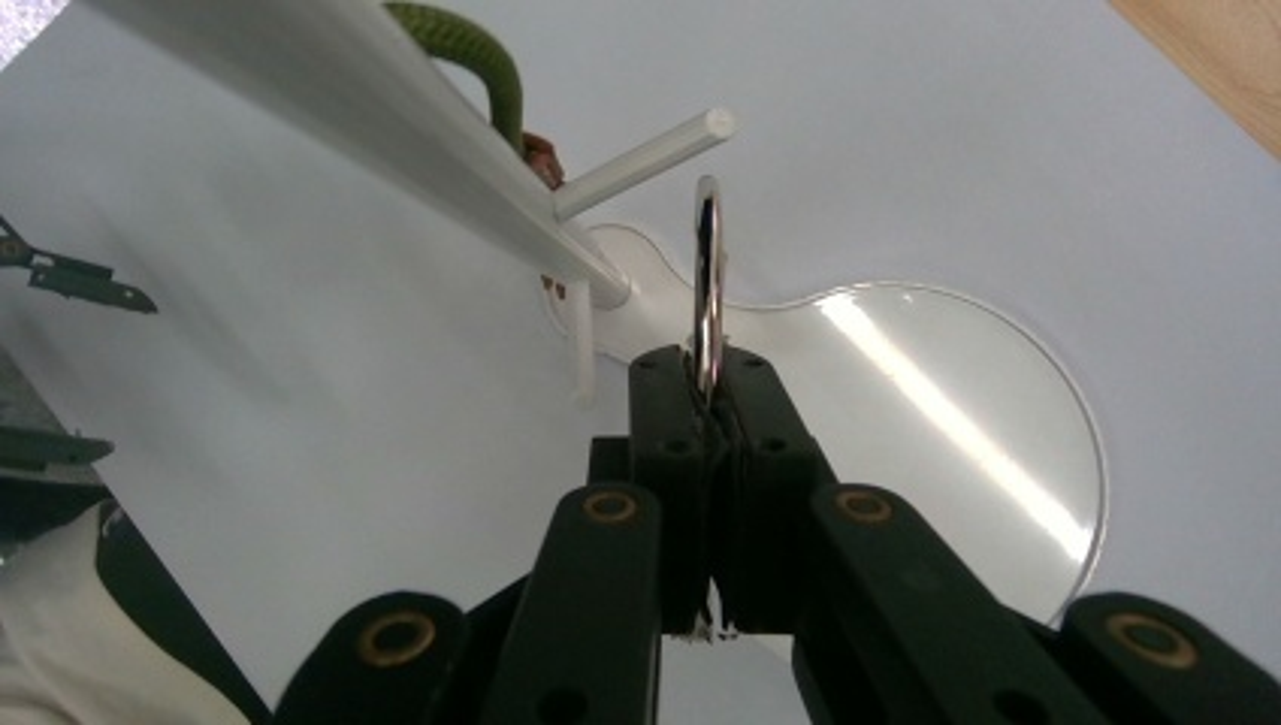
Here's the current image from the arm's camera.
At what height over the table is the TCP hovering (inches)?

The tips are 7.2 inches up.

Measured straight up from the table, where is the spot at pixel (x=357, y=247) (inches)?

It's 0.0 inches up.

